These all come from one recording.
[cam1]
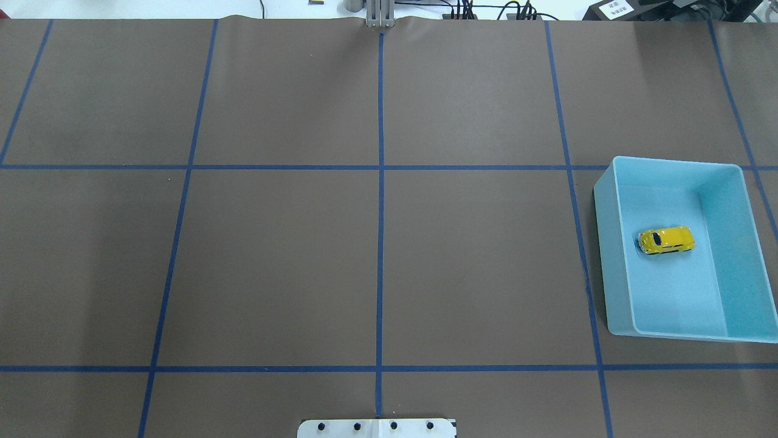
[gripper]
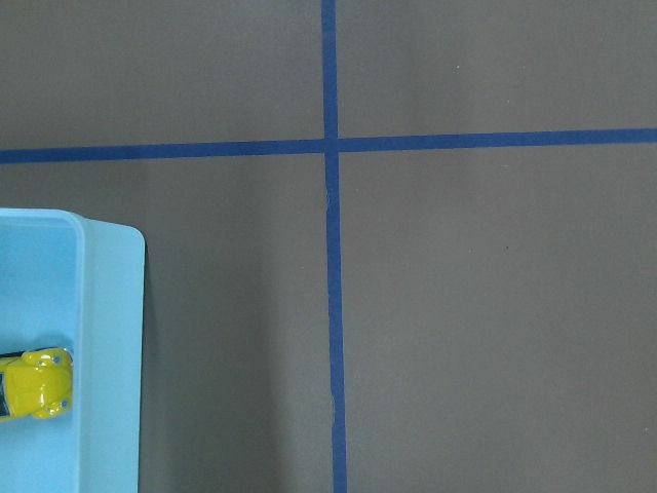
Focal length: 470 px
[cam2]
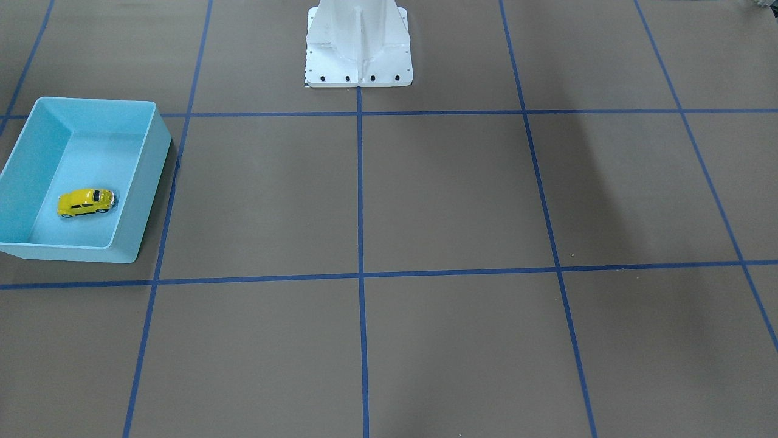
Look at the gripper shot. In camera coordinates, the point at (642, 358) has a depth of thirty-five centimetres.
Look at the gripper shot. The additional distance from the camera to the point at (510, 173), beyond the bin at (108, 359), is six centimetres.
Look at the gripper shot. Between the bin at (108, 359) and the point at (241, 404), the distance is eleven centimetres.
